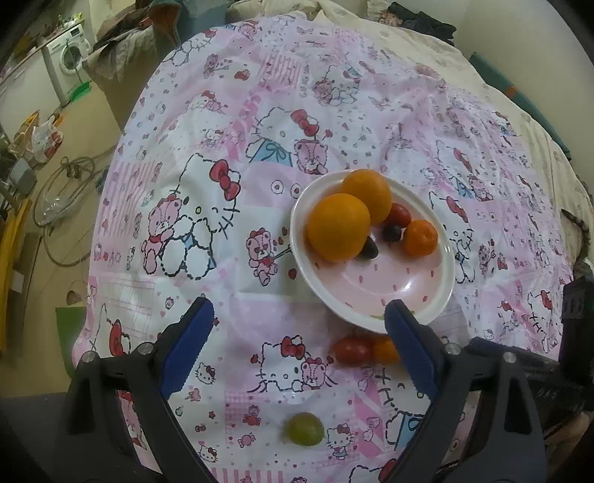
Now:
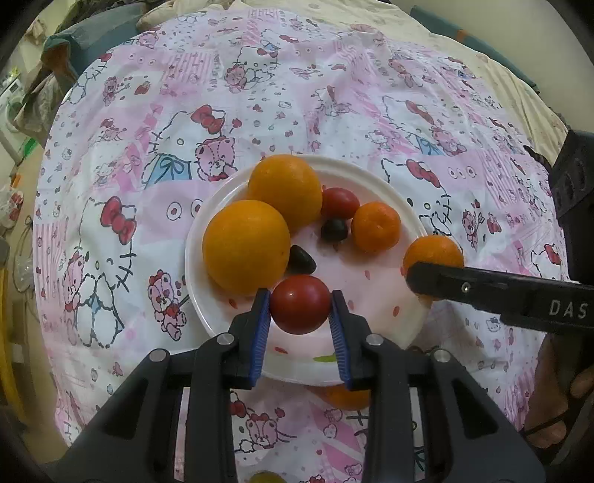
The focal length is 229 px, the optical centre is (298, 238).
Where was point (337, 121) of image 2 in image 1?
[401, 153]
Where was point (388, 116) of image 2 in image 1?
[438, 157]
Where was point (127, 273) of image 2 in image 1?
[228, 224]
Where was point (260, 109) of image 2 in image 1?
[347, 128]
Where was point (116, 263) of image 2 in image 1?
[220, 212]
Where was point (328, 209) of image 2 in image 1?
[391, 217]
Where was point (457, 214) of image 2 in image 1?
[475, 246]
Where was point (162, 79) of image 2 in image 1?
[260, 72]
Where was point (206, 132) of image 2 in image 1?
[302, 132]
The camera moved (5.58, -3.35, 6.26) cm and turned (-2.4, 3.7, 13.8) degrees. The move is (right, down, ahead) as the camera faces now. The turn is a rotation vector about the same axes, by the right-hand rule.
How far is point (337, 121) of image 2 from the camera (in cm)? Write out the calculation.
In image 1: (401, 153)
Lens distortion: too large to triangulate
Depth ≈ 26.1 cm
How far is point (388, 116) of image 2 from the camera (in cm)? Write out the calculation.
In image 1: (438, 157)
Lens distortion: too large to triangulate
Depth ≈ 28.5 cm
